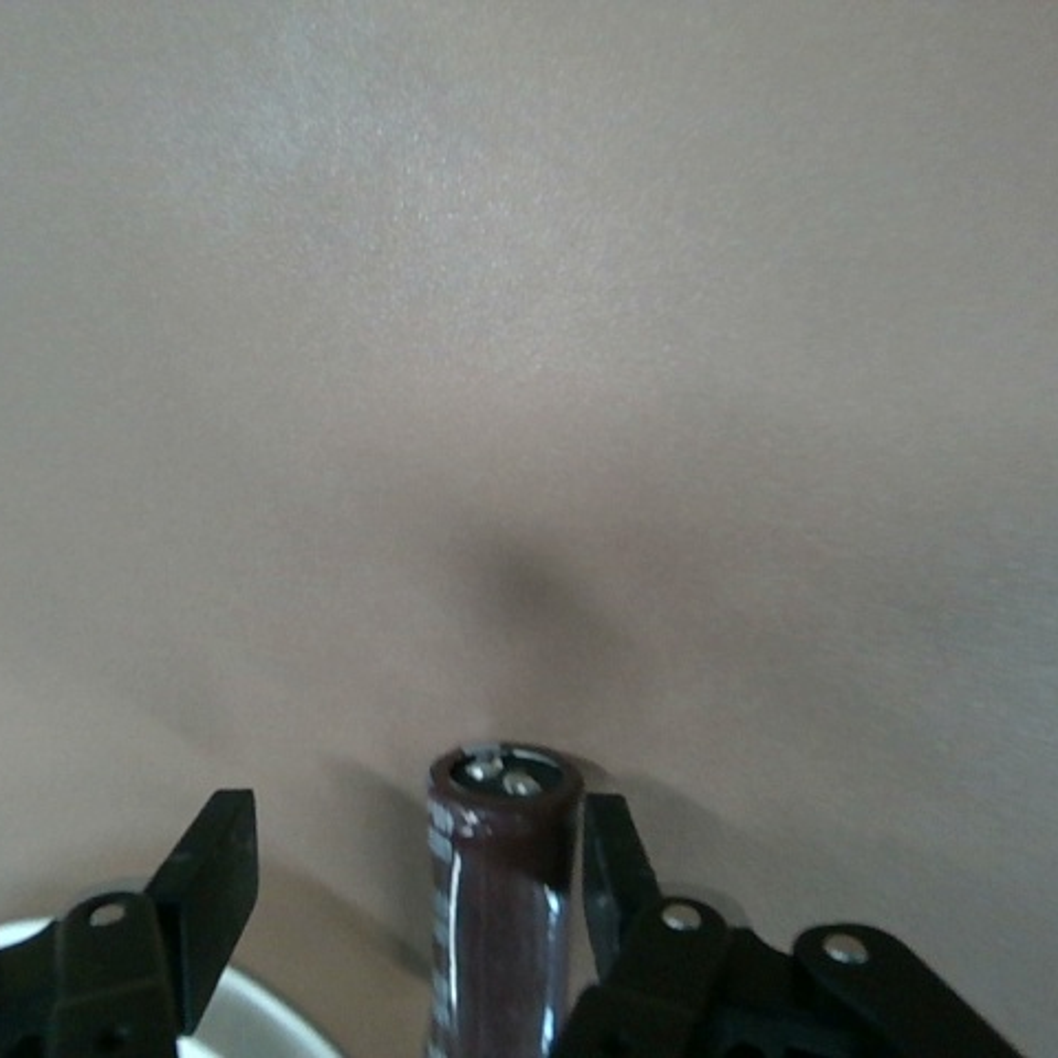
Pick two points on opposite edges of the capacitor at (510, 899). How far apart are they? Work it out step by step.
Real size ~ 2.5 cm
Opposite edges: (433, 899), (571, 899)
Size in the image = 571 - 433 = 138 px
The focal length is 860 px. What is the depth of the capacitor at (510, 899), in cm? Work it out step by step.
Depth = focal length * real size / size in the image = 860 * 2.5 / 138 = 15.6 cm
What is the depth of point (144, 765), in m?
0.194
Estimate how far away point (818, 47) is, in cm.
14.3
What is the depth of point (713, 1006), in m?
0.099
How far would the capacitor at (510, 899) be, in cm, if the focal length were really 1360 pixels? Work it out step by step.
Depth = focal length * real size / size in the image = 1360 * 2.5 / 138 = 24.6 cm
